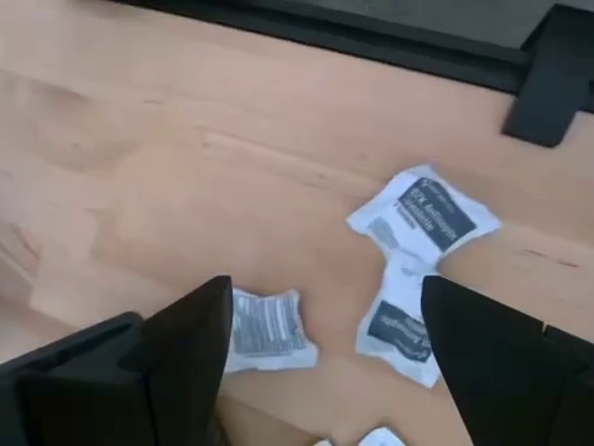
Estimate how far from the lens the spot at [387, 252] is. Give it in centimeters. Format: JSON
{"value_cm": 20.4}
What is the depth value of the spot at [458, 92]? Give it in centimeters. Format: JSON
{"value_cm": 20.2}
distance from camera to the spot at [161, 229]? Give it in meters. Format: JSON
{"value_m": 0.237}
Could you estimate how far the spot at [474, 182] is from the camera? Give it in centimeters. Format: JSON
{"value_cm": 19.9}
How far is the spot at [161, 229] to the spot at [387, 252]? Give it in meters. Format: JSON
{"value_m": 0.131}
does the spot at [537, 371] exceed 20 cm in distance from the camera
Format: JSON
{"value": false}
